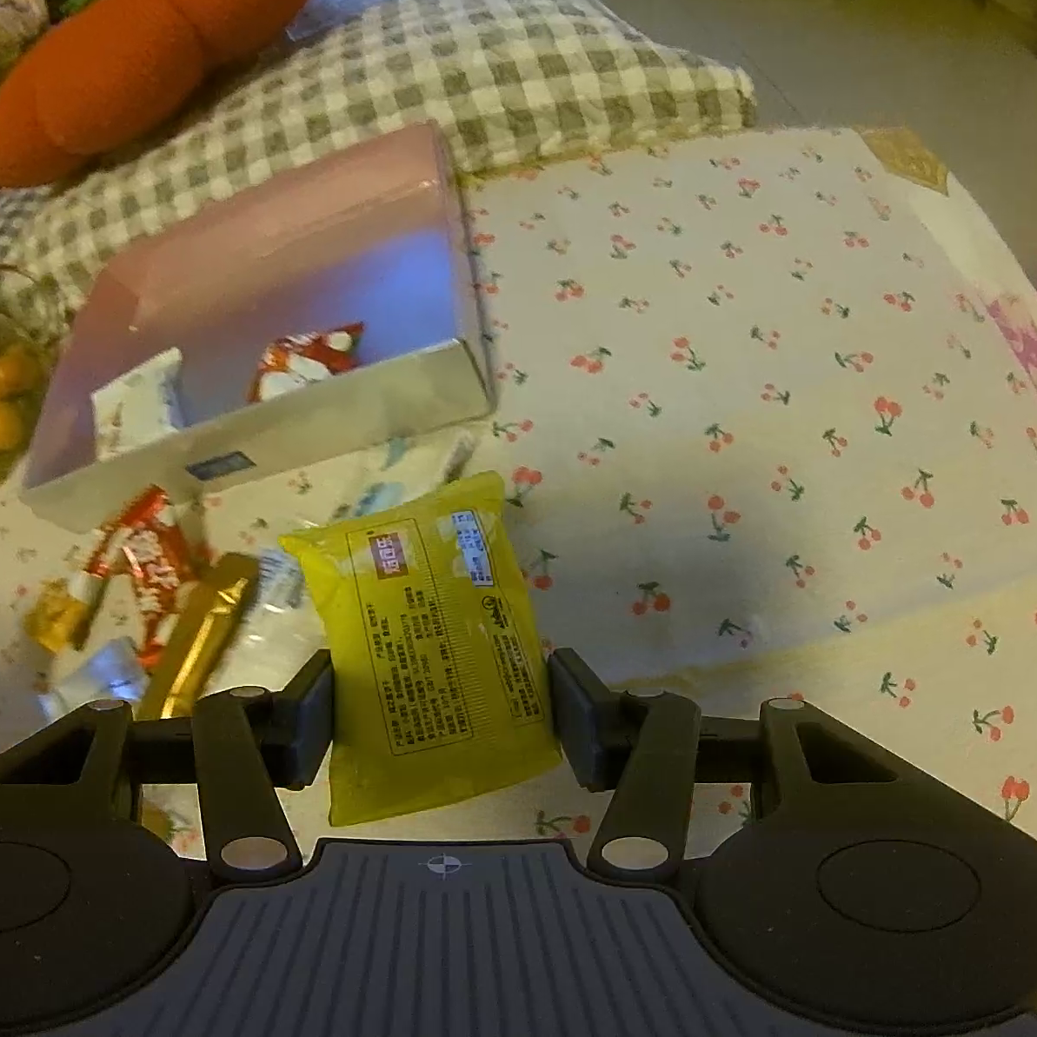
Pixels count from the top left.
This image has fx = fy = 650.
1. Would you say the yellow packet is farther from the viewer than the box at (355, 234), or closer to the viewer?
Closer.
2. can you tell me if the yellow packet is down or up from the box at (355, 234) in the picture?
Down.
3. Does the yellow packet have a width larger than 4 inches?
No.
